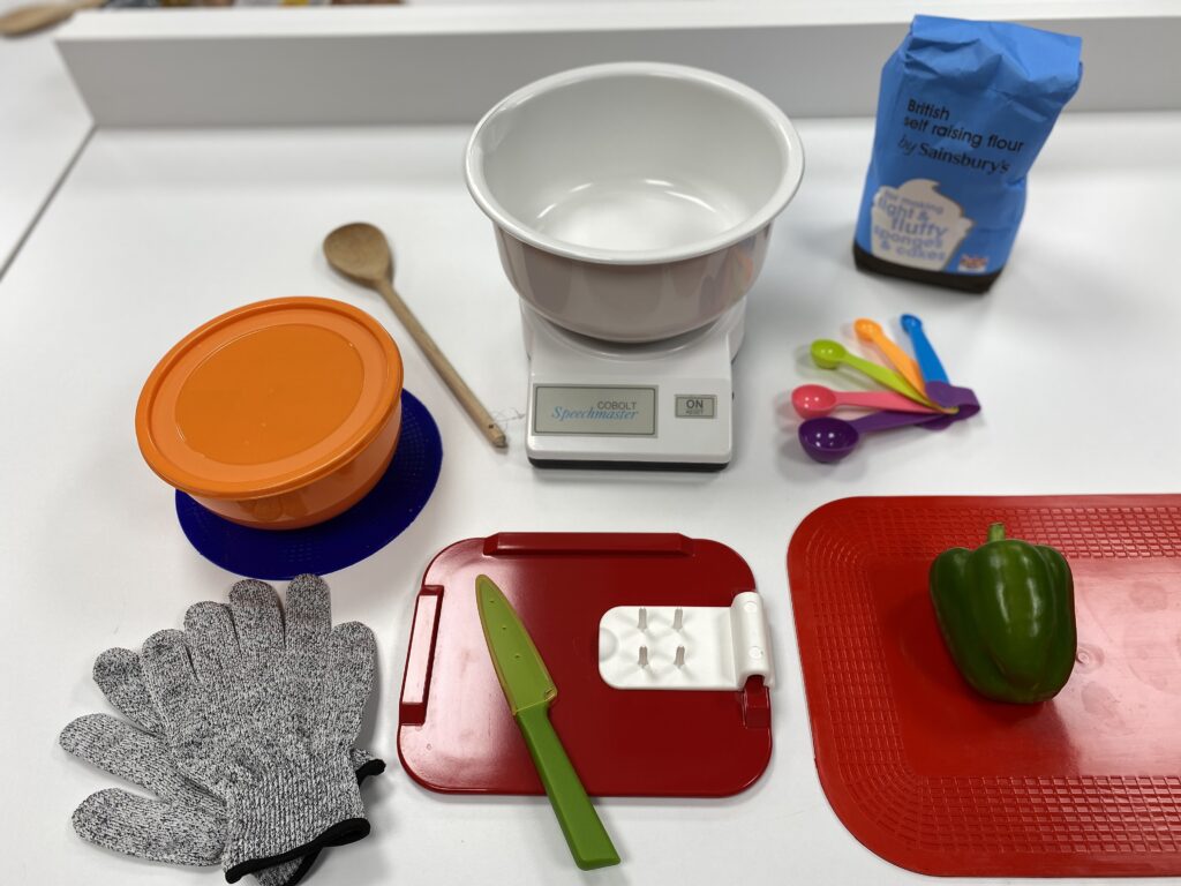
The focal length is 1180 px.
Input: how far away is the orange plastic bowl located at [276, 411] from the camera in this shot
I need it in inches. A rough figure will do.
Output: It's roughly 30 in from the lens.
Input: Which one is farther, camera-wise: the blue flour bag located at [960, 148] or the green knife located at [538, 725]?
Output: The farther one is the blue flour bag.
Input: If you stretched a string from the white mixing bowl located at [634, 195] straight to the green knife located at [538, 725], how long would it be? I need it in inches. A rough figure will do.
Output: Around 16 in, point to point.
Input: Can you tell me which is farther away, the spot at [792, 28] or the spot at [954, 648]?
Output: The spot at [792, 28] is further.
Input: Report the depth value at the white mixing bowl located at [634, 195]. I need it in inches. A rough figure will do.
Output: 35 in or so.
